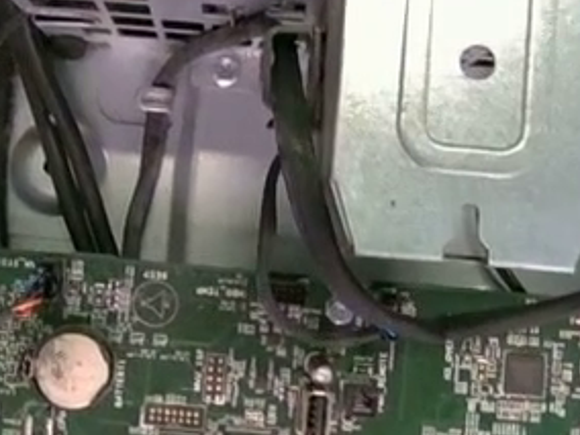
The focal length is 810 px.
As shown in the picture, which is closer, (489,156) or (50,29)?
(489,156)

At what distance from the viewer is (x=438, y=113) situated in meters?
0.144

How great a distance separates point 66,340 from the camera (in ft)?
0.697

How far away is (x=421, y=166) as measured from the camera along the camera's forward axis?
0.144 meters

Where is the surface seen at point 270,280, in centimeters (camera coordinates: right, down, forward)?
(-0.6, 1.7, 22.3)

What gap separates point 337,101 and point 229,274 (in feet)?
0.296

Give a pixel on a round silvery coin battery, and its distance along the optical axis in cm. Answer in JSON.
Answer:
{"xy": [74, 372], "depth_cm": 21.3}

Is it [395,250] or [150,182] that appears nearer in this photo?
[395,250]

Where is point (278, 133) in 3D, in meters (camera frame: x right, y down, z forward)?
(-0.002, -0.016, 0.156)

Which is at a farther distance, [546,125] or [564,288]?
[564,288]

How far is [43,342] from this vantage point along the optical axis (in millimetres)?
212

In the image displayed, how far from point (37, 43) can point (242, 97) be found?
6.0 centimetres

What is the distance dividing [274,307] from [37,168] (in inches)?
3.16

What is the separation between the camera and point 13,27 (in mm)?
204

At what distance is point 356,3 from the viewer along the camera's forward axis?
144 millimetres

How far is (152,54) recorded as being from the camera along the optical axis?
23.6 cm

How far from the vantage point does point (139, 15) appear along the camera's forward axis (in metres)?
0.200

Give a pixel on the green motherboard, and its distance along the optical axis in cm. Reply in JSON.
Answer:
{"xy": [521, 393], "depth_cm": 23.0}

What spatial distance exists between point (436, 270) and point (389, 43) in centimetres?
10.7
